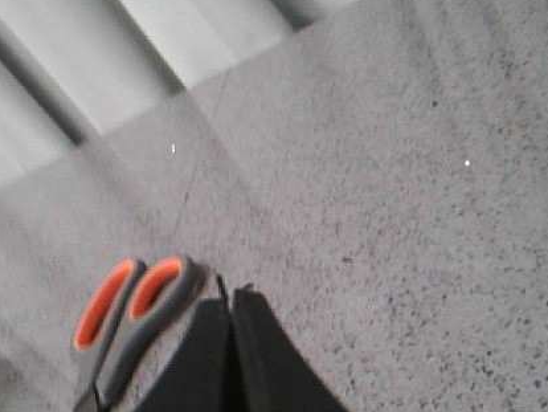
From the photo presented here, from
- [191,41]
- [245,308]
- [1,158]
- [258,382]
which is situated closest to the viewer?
[258,382]

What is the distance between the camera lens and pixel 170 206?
0.462m

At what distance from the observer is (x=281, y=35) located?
0.630m

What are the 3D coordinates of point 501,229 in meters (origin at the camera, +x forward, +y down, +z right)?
(0.268, 0.009, 0.091)

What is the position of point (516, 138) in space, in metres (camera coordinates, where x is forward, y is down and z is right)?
(0.308, -0.032, 0.112)

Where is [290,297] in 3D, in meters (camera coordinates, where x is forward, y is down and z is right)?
(0.307, 0.042, 0.008)

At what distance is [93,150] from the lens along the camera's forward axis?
2.193ft

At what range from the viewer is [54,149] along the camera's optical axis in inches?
28.76

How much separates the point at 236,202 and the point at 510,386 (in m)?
0.228

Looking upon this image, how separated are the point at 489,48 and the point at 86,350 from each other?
0.286m

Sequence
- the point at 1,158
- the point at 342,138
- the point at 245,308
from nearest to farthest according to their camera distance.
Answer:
the point at 245,308, the point at 342,138, the point at 1,158

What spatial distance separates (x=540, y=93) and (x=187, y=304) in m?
0.209

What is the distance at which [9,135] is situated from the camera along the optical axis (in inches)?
28.27

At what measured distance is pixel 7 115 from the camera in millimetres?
703

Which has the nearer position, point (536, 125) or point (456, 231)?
point (456, 231)

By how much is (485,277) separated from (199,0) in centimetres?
44.8

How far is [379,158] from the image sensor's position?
1.180ft

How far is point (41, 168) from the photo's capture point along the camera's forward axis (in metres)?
0.724

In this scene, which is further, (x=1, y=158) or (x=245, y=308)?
(x=1, y=158)

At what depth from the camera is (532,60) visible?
0.352 m

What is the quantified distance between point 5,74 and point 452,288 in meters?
0.590

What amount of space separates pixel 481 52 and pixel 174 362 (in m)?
0.347

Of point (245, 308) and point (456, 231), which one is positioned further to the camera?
point (456, 231)
